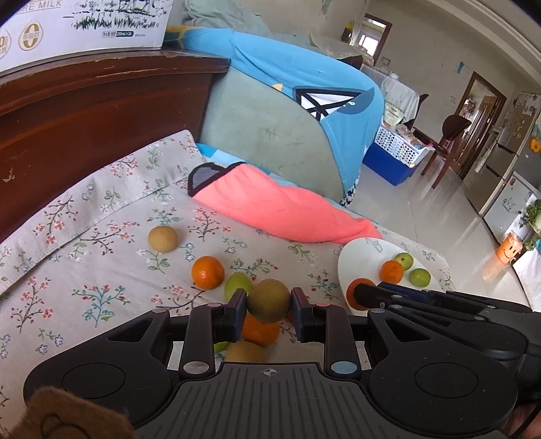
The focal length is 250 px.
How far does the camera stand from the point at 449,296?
0.159 m

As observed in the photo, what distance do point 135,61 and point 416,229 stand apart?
56.72 inches

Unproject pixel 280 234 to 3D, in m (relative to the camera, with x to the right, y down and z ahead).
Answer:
(0.011, 0.000, 0.319)

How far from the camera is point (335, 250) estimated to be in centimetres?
33.7

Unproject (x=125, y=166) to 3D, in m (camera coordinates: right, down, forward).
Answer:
(-0.189, -0.088, 0.280)

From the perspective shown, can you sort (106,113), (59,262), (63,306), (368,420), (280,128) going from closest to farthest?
(368,420) → (63,306) → (59,262) → (106,113) → (280,128)

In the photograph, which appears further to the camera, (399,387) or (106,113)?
(106,113)

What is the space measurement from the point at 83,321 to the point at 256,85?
43.6cm

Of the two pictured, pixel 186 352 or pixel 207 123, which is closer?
pixel 186 352

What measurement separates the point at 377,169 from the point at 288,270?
1678mm

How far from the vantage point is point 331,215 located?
1.188 ft

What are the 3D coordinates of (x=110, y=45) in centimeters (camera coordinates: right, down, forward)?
(-20.6, -24.1, 20.4)

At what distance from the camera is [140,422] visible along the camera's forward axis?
0.126 ft

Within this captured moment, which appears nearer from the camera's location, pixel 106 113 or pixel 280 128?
pixel 106 113

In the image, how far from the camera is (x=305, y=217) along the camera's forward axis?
0.334 metres

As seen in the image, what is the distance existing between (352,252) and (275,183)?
0.547 ft

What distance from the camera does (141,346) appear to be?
0.066m

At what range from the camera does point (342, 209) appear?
44.2 cm

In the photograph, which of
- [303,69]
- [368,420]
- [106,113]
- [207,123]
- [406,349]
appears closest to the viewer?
[368,420]

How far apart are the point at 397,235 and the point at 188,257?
37.5 centimetres

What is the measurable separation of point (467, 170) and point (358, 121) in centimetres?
444.2

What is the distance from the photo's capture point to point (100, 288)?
188 millimetres

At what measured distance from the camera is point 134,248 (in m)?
0.234
